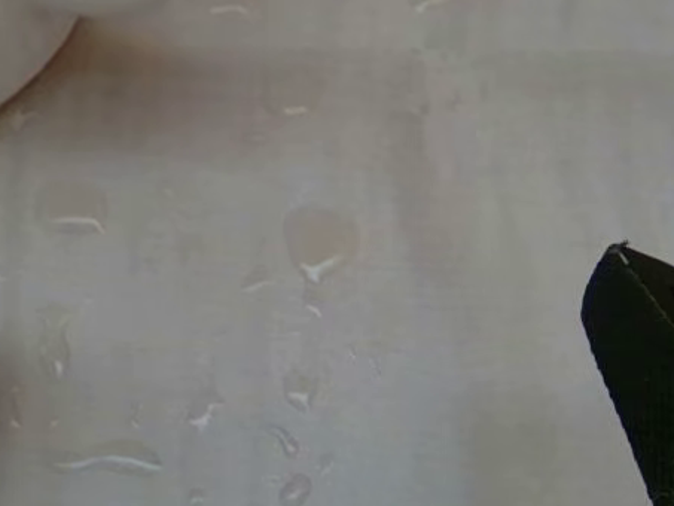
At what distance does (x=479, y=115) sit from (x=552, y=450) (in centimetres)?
6.1

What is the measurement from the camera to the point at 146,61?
0.596 feet

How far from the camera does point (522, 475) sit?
15.2 cm

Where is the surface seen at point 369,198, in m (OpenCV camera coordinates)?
(0.005, -0.009, 0.172)

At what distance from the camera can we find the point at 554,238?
171mm

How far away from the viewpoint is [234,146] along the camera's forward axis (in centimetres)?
17.5

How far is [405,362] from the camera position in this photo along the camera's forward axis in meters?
0.159

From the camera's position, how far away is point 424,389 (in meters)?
0.157

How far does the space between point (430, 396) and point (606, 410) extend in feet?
0.087

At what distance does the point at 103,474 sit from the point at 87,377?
1.7cm

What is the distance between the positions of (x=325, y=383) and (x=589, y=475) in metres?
0.042

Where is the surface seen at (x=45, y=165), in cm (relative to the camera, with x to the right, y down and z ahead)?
(-5.3, -1.6, 17.0)

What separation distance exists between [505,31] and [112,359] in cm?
9.6

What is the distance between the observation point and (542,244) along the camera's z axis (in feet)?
0.559

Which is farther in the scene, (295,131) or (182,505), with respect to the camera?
(295,131)

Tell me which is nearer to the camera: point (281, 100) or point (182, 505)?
point (182, 505)

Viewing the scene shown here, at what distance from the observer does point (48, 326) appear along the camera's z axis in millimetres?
156

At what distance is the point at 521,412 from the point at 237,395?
1.74 inches

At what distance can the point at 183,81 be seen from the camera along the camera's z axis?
0.180 metres

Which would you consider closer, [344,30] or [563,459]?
[563,459]

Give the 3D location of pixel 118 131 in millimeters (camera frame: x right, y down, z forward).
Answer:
(-41, -22, 174)
